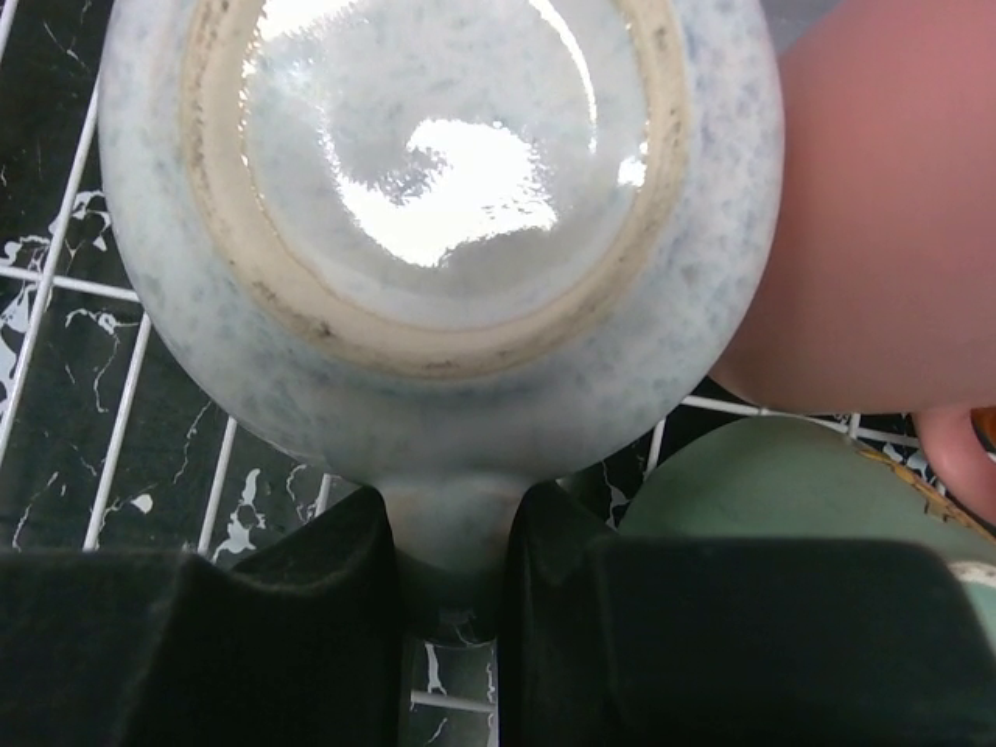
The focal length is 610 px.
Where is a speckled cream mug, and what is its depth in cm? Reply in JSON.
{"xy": [447, 240], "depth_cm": 6.6}
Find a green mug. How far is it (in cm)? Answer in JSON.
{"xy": [766, 475], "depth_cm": 12.7}
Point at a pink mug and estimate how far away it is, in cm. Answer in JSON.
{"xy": [873, 312], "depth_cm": 9.5}
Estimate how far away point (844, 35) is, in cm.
9.0
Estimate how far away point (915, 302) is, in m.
0.088
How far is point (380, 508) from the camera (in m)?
0.095
